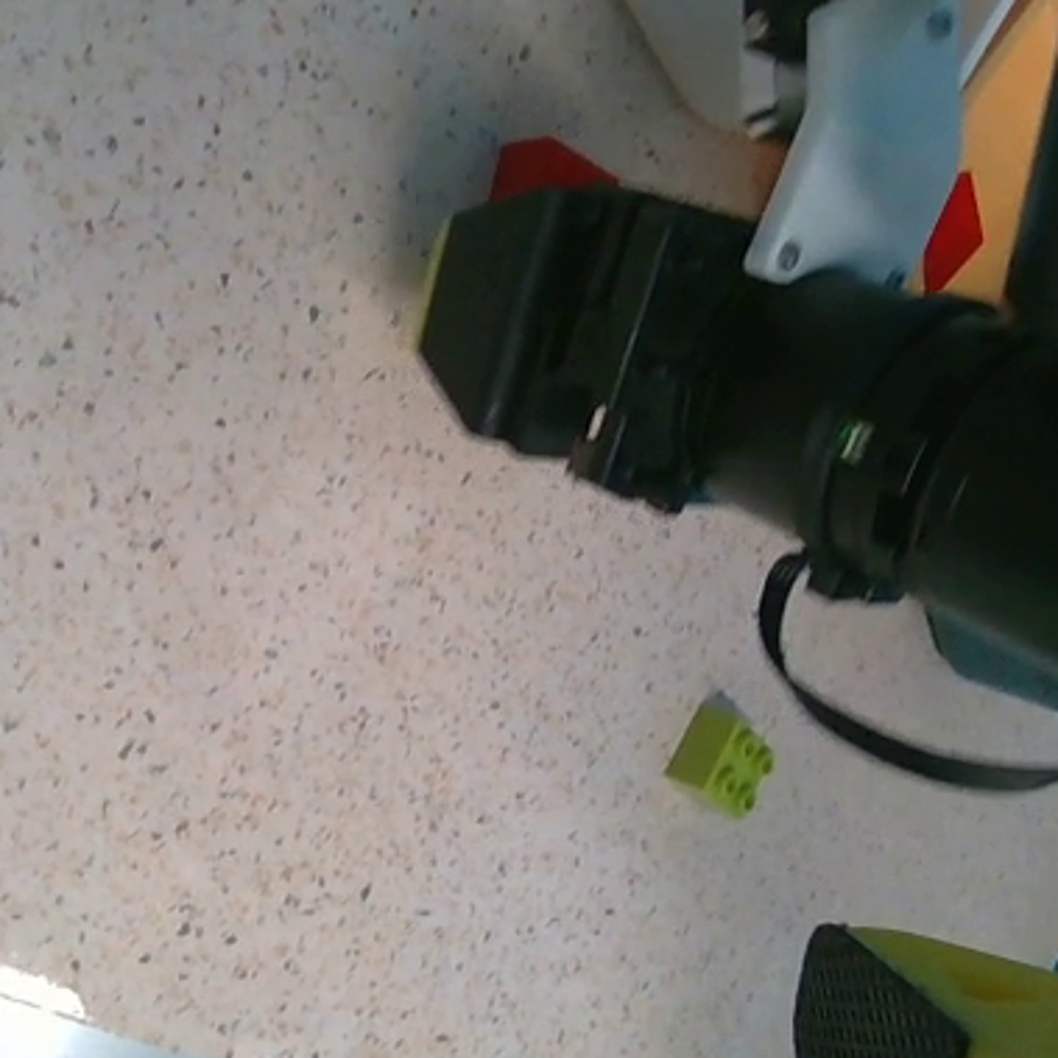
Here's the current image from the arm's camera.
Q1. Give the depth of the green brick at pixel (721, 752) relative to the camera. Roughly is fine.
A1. The depth is 41 cm.

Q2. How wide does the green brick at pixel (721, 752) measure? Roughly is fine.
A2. Around 4 cm across.

